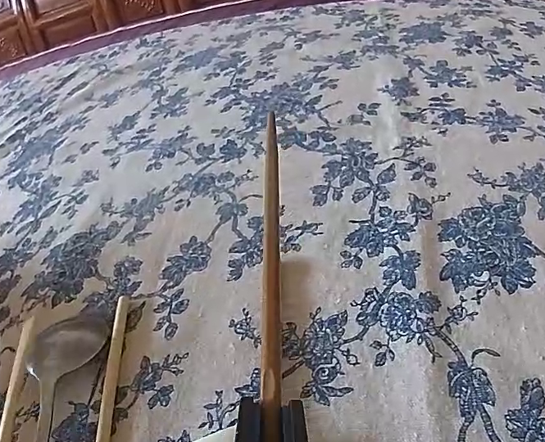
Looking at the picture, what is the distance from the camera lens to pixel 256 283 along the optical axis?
0.238m

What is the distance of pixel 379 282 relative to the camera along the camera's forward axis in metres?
0.222

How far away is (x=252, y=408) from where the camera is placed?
0.111 meters

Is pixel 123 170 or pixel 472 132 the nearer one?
pixel 472 132

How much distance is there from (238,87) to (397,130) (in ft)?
0.540

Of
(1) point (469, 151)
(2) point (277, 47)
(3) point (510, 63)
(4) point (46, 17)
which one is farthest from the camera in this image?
(4) point (46, 17)

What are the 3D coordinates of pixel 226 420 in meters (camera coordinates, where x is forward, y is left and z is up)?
(0.182, 0.018, -0.076)

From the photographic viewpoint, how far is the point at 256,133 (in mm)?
347

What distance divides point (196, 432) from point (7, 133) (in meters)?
0.451

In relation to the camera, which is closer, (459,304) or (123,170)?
(459,304)

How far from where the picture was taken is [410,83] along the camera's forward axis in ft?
1.227

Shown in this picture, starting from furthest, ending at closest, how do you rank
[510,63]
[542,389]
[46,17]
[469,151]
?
[46,17] → [510,63] → [469,151] → [542,389]

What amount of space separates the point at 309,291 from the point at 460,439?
97 mm

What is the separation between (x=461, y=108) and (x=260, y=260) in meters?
0.189

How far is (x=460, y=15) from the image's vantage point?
495mm

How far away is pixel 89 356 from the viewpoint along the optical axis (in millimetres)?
222

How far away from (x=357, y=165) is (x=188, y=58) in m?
0.302

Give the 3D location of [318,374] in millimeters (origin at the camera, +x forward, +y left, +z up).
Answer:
(191, -18, -60)

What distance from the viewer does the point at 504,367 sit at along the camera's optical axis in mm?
174

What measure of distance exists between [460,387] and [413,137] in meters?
0.181

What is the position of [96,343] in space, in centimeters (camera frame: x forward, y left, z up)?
(22.8, 8.5, -5.7)

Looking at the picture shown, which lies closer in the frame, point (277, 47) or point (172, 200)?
point (172, 200)

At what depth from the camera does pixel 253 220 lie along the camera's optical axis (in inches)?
10.85
